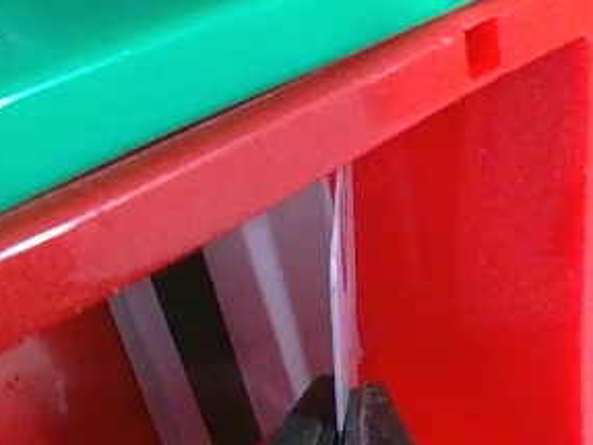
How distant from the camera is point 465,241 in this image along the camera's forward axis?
0.532 feet

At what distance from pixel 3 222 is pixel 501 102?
3.55 inches

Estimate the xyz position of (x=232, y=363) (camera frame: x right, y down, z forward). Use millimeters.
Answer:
(-15, 33, 191)

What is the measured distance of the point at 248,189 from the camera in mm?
89

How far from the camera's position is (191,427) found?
190 mm

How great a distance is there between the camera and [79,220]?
0.253 ft

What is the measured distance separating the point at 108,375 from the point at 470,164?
0.087 meters

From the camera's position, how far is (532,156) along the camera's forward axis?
0.139 metres

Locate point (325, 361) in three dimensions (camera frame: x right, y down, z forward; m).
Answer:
(0.008, 0.037, 0.212)

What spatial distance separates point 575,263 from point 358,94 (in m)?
0.067

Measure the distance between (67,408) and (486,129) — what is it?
0.101 m

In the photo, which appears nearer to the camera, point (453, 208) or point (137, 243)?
point (137, 243)

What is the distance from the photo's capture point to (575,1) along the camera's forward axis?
0.115m

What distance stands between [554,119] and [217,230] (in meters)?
0.069

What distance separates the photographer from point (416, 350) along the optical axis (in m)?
0.193

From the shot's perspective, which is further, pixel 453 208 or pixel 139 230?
pixel 453 208

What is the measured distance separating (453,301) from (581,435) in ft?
0.128

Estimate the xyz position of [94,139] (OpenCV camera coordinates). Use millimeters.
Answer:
(-18, -7, 78)

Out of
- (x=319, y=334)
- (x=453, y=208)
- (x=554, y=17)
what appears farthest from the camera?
(x=319, y=334)

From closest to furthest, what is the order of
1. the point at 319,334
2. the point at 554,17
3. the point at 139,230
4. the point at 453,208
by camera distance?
the point at 139,230 < the point at 554,17 < the point at 453,208 < the point at 319,334

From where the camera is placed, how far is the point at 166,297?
17.6 cm

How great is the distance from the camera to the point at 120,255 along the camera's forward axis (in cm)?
8.1
